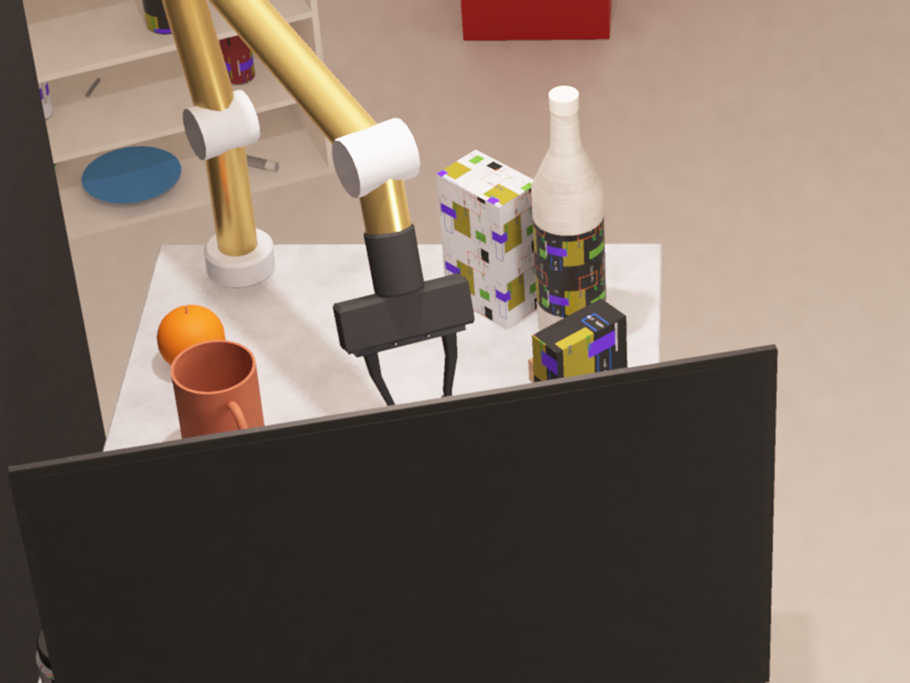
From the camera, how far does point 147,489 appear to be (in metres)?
1.968

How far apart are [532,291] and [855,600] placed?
3.148ft

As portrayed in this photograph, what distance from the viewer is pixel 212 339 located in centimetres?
272.9

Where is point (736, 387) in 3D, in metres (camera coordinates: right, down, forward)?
(0.223, 0.036, 2.011)

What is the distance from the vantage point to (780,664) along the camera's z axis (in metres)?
3.434

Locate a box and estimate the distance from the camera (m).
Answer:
(489,236), 2.726 m

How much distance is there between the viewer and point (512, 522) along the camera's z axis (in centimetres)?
205.7

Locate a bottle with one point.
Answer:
(567, 219)

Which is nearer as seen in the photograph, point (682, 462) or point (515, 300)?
point (682, 462)

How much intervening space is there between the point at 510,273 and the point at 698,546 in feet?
2.292

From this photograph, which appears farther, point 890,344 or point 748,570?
point 890,344

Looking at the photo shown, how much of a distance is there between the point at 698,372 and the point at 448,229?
2.692 ft

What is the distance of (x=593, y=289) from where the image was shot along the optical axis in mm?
2720

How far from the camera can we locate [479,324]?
2800 millimetres

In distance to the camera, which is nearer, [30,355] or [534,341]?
[534,341]

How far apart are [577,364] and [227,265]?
0.527m

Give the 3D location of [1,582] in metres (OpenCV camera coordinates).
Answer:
(-0.480, 0.255, 2.692)

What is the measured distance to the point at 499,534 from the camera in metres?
2.063

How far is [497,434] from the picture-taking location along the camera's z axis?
1997 millimetres
